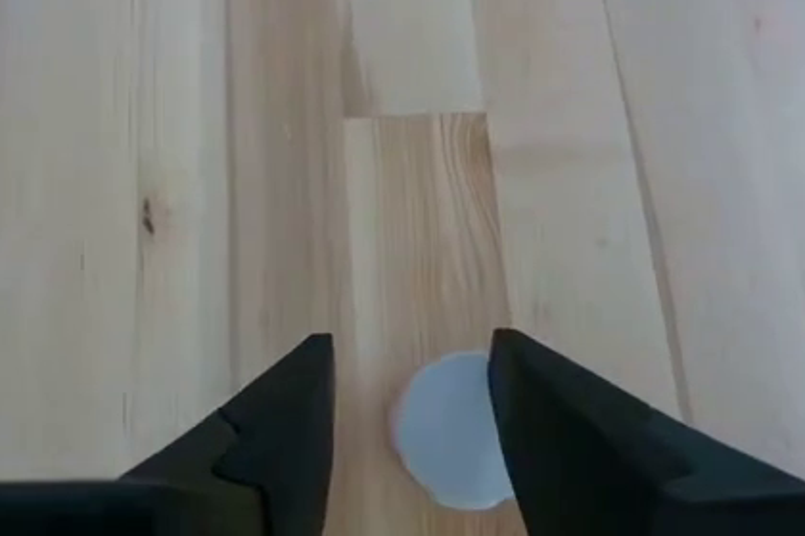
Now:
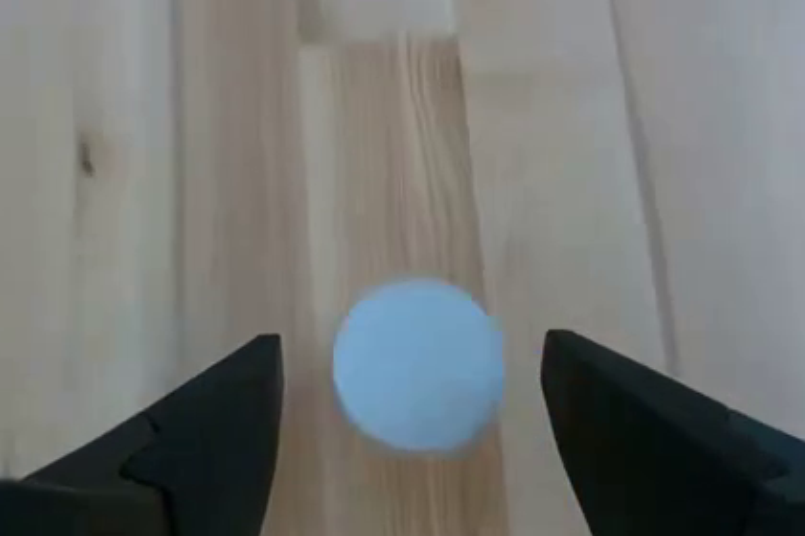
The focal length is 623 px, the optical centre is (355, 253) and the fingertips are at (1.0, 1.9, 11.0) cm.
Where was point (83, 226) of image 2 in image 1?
[145, 277]
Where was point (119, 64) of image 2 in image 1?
[178, 132]
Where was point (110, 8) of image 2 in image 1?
[170, 83]
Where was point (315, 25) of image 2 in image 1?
[357, 100]
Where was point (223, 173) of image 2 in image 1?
[273, 232]
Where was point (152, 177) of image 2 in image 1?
[208, 235]
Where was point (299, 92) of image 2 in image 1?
[344, 160]
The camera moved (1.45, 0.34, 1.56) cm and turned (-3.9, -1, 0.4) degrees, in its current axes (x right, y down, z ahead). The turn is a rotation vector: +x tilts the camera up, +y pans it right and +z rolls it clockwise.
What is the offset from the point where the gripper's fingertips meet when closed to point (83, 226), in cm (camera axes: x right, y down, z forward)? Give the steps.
Same point in image 1: (145, 277)
Lens distortion: small
Corrected for the turn = (145, 277) rotated by (3.9, 1, -0.4) degrees = (157, 236)
Disparity in x = 157 - 83 = 74 px
Pixels from centre = 157 - 355 = -198 px
Depth = (focal length * move right - pixels from centre * move ahead) / disparity = (623 * 1.45 - (-198) * 1.56) / 74 = (903.35 - (-308.88)) / 74 = 1212.23 / 74 = 16.4 cm
Right of the camera = (x - centre x) * depth / focal length = (83 - 355) * 16.4 / 623 = -7.2 cm
Down from the camera = (y - centre y) * depth / focal length = (226 - 253) * 16.4 / 623 = -0.7 cm
Offset = (right, down, depth) - fingertips = (-7.2, -0.7, 16.4) - (1.0, 1.9, 11.0) = (-8.2, -2.6, 5.4) cm
Between the fingers? no
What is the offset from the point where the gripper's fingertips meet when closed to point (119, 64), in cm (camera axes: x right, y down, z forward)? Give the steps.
Same point in image 1: (178, 132)
Lens distortion: small
Corrected for the turn = (178, 132) rotated by (3.9, 1, -0.4) degrees = (186, 89)
Disparity in x = 186 - 119 = 67 px
Pixels from centre = 186 - 355 = -169 px
Depth = (focal length * move right - pixels from centre * move ahead) / disparity = (623 * 1.45 - (-169) * 1.56) / 67 = (903.35 - (-263.64)) / 67 = 1166.99 / 67 = 17.4 cm
Right of the camera = (x - centre x) * depth / focal length = (119 - 355) * 17.4 / 623 = -6.6 cm
Down from the camera = (y - centre y) * depth / focal length = (64 - 253) * 17.4 / 623 = -5.3 cm
Offset = (right, down, depth) - fingertips = (-6.6, -5.3, 17.4) - (1.0, 1.9, 11.0) = (-7.6, -7.2, 6.4) cm
Between the fingers? no
